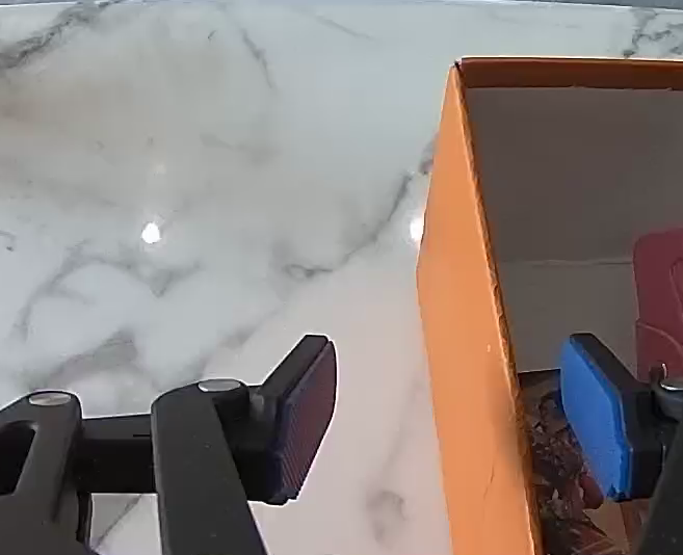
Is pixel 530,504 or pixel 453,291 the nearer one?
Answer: Pixel 530,504
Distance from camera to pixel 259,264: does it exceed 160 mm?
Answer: Yes
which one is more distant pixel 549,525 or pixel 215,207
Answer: Pixel 215,207
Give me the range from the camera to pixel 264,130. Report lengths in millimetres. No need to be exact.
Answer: 359 mm
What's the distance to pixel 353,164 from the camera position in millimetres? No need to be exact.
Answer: 348 mm
